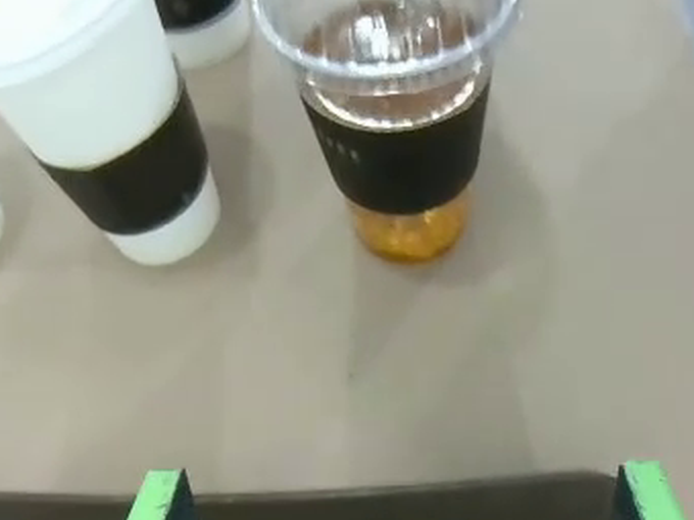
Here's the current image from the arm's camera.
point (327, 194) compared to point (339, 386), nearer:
point (339, 386)
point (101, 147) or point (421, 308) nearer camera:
point (101, 147)
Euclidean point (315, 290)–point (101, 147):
123 millimeters
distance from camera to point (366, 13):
217 millimeters
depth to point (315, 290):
352 millimeters
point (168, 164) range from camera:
316 millimeters
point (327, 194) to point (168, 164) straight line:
94 millimeters
